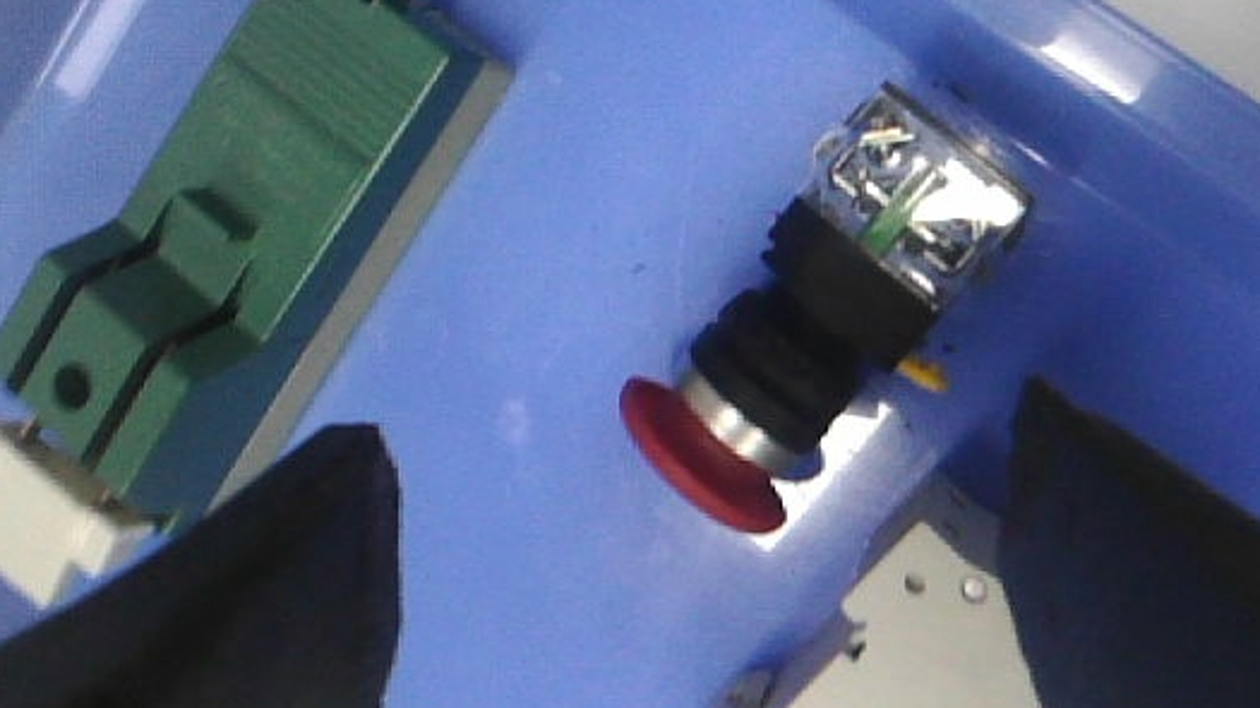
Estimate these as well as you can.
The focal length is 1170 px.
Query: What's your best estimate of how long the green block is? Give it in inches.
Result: Around 4.2 inches.
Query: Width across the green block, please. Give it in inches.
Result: Around 2.0 inches.
